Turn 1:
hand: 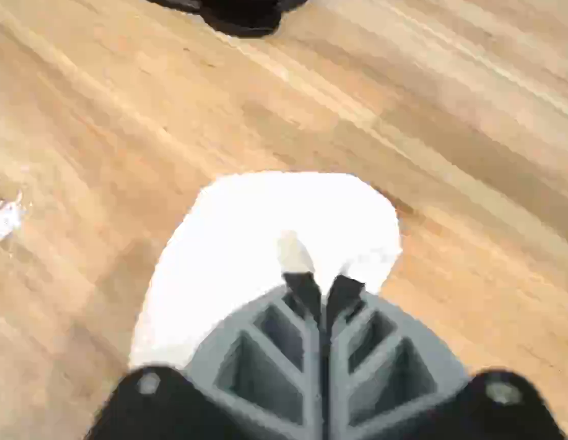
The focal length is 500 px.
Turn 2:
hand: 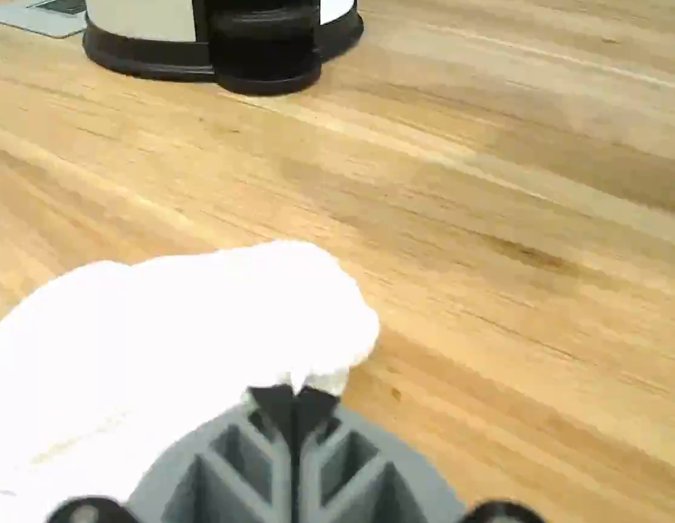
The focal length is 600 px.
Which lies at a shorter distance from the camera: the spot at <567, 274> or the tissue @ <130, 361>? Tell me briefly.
The tissue @ <130, 361>, it seems.
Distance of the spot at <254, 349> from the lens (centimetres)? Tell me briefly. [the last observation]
Maybe 14.8 centimetres.
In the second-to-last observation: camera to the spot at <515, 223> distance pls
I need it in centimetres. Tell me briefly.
That's 27.2 centimetres.
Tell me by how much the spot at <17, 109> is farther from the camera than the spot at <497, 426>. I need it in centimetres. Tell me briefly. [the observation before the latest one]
Just about 18.0 centimetres.
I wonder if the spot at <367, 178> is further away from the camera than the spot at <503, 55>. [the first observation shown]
No
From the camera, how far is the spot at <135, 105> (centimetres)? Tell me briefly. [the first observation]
Roughly 26.7 centimetres.
